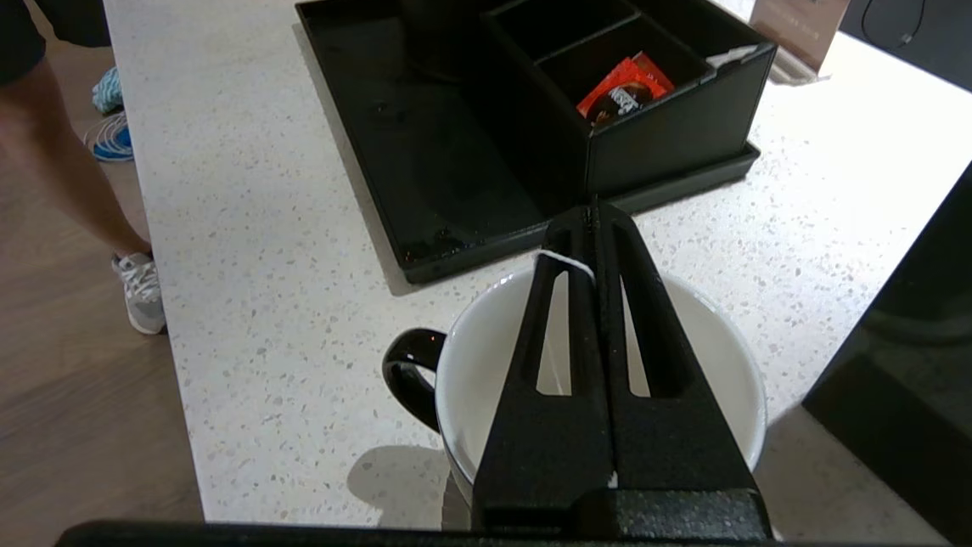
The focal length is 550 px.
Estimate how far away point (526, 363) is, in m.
0.089
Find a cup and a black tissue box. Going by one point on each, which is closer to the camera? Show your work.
Cup: pixel (469, 354), depth ≈ 16.0 cm
Black tissue box: pixel (616, 13), depth ≈ 37.3 cm
Depths: 16.0 < 37.3
Answer: cup
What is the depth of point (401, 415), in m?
0.240
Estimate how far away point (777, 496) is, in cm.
22.4
